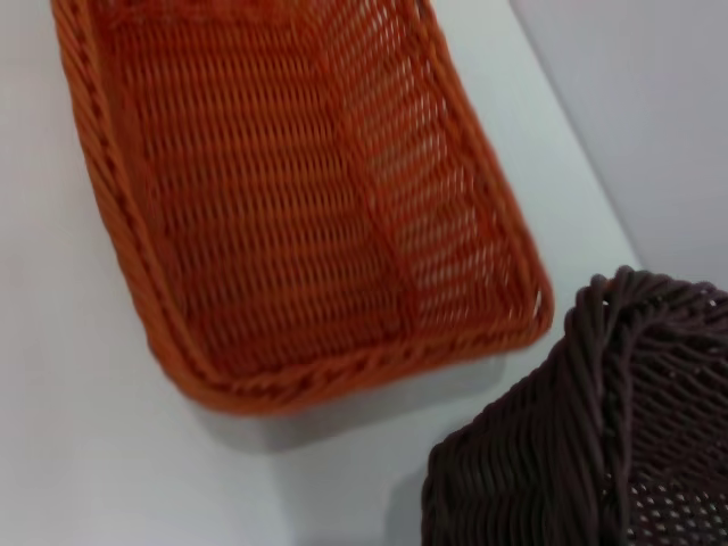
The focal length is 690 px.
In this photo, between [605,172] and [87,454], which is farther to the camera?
[605,172]

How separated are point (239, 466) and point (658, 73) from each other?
0.414 metres

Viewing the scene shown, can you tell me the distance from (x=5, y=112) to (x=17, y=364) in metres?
0.135

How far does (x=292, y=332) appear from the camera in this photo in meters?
0.378

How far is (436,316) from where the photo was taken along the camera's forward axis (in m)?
0.411

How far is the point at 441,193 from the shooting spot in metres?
0.421

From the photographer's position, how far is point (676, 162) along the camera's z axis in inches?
20.71

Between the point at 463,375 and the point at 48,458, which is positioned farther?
the point at 463,375

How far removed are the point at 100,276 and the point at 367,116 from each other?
0.197 meters

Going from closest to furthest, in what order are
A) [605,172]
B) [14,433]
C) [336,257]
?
[14,433]
[336,257]
[605,172]

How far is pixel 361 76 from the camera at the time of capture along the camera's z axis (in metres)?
0.451

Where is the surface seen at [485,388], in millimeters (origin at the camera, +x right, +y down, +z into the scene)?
(70, 71, 428)

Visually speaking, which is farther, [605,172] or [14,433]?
[605,172]

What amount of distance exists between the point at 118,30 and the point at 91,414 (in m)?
0.224

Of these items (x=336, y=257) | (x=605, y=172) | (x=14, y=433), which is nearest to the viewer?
(x=14, y=433)

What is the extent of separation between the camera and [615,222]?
1.833 feet

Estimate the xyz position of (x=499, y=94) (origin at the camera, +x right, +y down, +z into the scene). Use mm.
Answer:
(103, -145, 558)

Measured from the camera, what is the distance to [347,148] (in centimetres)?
44.7

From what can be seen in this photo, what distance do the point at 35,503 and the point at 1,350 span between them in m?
0.069

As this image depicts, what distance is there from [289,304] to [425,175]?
0.119 m

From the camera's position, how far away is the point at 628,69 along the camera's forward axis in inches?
21.16

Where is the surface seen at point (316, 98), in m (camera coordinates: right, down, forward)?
(-0.036, -0.116, 0.453)

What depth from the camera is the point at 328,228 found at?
41.8 centimetres
